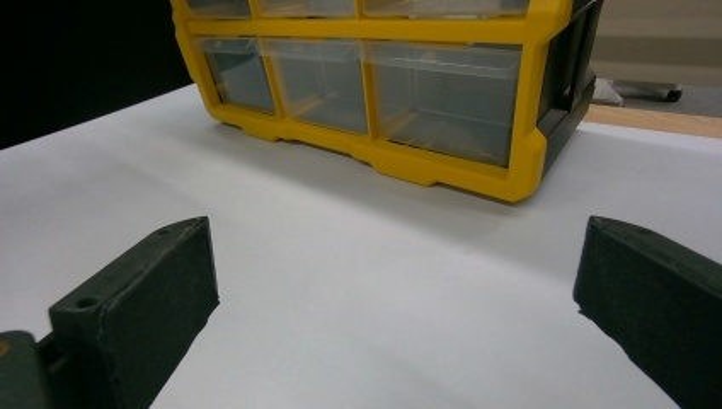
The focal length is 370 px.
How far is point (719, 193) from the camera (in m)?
0.243
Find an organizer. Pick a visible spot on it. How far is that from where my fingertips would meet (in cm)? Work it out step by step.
Where the fingertips would meet: at (389, 225), depth: about 11.2 cm
Organizer: at (375, 94), depth: about 29.4 cm
Ahead = object depth - fingertip depth = 29.4 - 11.2 = 18.2 cm
Right of the fingertips: about 0.3 cm
Down from the fingertips: about -9.4 cm
Straight-line distance = sqrt(ahead^2 + right^2 + down^2) = sqrt(18.2^2 + 0.3^2 + (-9.4)^2) = 20.5 cm
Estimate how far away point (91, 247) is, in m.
0.280
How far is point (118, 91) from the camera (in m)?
0.883
